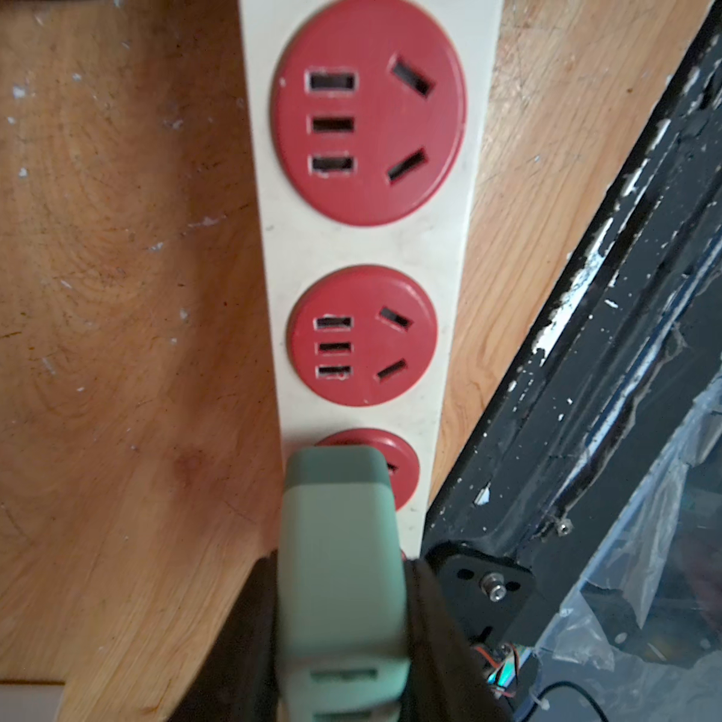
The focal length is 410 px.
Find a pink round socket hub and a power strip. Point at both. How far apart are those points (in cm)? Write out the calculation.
Pink round socket hub: pixel (368, 118), depth ~ 7.3 cm
Power strip: pixel (356, 151), depth ~ 7.5 cm
Offset in the image plane ~ 0.5 cm
Depth offset = 7.5 - 7.3 = 0.2 cm
Distance = sqrt(offset in the image plane**2 + depth offset**2) = sqrt(0.5**2 + 0.2**2) = 0.5 cm
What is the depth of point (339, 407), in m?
0.101
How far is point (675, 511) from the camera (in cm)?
24.0
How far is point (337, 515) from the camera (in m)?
0.086
